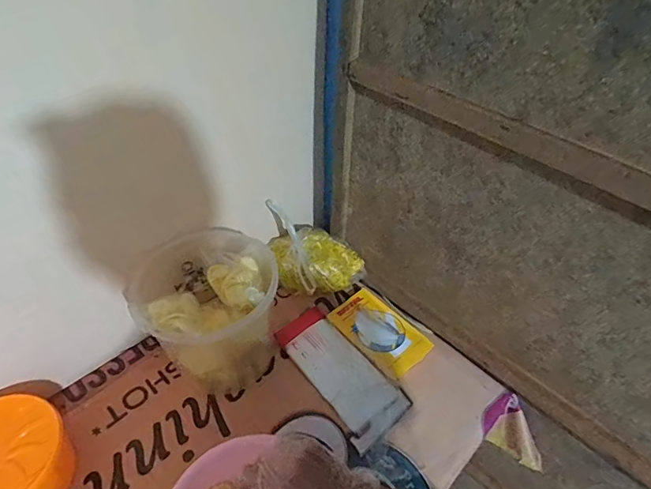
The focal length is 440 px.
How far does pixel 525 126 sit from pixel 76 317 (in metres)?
0.807

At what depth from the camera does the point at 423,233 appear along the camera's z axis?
0.852m

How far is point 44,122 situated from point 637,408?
982 mm

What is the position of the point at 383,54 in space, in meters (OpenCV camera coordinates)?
(0.093, -0.308, 0.725)

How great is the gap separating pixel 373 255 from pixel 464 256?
233 mm

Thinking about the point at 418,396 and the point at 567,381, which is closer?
the point at 567,381

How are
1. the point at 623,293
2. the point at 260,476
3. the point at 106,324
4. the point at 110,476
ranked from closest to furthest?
the point at 260,476, the point at 623,293, the point at 110,476, the point at 106,324

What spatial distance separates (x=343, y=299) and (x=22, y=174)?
66.9cm

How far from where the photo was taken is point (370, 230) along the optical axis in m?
0.957

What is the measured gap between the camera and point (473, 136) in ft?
2.158

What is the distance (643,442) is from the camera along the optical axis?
704 millimetres

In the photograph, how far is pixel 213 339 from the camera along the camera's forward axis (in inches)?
28.50

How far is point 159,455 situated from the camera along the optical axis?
777mm

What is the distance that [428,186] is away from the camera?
2.559 feet

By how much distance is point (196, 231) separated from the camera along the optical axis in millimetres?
857

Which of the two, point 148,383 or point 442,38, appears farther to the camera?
point 148,383

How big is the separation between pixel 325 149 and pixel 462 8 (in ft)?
1.539

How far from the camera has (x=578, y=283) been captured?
0.660 m

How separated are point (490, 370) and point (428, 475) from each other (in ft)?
0.800

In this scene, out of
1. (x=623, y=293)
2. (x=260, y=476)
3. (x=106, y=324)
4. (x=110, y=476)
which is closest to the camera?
(x=260, y=476)

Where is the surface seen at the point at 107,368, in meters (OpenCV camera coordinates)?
(-0.449, 0.256, 0.897)

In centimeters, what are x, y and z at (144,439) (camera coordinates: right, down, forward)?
(-33.0, 35.6, 79.2)

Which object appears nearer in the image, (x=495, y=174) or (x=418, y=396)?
(x=495, y=174)
